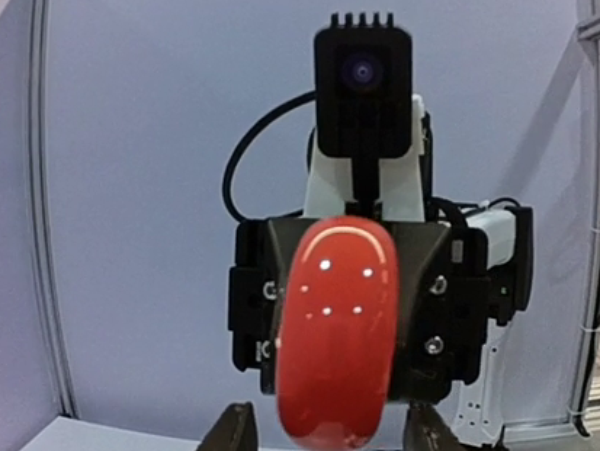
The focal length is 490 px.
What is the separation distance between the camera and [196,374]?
2.960ft

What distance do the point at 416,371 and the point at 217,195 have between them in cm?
70.5

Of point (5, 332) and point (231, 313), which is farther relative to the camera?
point (5, 332)

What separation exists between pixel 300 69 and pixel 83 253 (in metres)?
0.534

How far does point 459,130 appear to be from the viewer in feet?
2.510

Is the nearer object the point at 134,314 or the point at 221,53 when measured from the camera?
the point at 221,53

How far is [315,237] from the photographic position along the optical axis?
0.315 ft

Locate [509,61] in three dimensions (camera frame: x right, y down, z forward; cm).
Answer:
(34.5, -26.5, 73.4)

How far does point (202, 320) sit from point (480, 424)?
1.682 feet

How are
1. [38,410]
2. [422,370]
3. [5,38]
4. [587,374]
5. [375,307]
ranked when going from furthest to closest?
[38,410]
[587,374]
[5,38]
[422,370]
[375,307]

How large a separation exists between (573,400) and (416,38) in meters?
0.728

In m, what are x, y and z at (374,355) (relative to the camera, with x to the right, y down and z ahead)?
(0.013, 0.024, 0.087)

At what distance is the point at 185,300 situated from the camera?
2.886 ft

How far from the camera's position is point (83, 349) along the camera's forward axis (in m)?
0.933

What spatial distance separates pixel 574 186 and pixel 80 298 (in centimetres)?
93.8

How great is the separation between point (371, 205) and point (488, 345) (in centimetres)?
38.1

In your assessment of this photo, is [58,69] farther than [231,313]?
Yes

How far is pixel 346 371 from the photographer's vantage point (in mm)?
87

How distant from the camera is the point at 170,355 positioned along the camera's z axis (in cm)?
90.4

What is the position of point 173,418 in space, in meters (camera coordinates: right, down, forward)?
(-0.254, 0.388, 0.927)

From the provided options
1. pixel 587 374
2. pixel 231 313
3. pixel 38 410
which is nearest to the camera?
pixel 231 313

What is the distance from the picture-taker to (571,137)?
742mm

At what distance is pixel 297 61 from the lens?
30.76 inches
